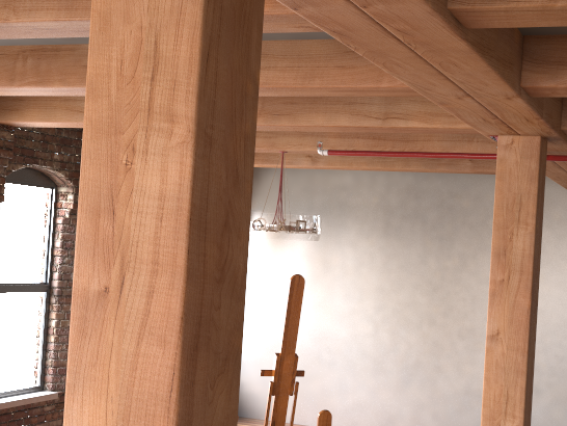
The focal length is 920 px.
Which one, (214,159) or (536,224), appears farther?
(536,224)

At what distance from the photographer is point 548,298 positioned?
1045 centimetres

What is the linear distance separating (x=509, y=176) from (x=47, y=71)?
9.98ft

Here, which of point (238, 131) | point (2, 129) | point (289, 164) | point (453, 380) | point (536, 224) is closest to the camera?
point (238, 131)

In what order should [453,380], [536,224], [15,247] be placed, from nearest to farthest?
[536,224], [15,247], [453,380]

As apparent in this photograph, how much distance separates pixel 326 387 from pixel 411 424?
47.1 inches

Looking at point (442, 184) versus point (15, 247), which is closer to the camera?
point (15, 247)

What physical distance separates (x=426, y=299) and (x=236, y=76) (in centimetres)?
920

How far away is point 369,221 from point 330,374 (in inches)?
78.2

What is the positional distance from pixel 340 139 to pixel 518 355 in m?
2.94

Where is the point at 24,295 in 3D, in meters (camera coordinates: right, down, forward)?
(-2.43, 0.79, 8.99)

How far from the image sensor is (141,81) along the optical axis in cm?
209

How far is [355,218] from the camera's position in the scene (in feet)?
37.9

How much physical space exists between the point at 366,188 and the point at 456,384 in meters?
2.67

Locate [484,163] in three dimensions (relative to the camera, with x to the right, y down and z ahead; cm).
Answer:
(202, -50, 913)

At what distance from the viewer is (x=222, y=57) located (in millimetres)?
2121

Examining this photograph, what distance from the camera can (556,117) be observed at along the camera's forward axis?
228 inches

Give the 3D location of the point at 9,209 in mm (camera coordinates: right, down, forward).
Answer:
(-2506, -28, 8806)

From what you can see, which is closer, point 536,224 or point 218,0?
point 218,0

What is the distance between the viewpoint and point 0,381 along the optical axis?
28.7 ft

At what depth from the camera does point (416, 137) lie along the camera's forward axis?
7.92 m

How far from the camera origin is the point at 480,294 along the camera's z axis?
35.5 feet

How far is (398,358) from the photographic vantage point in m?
11.2
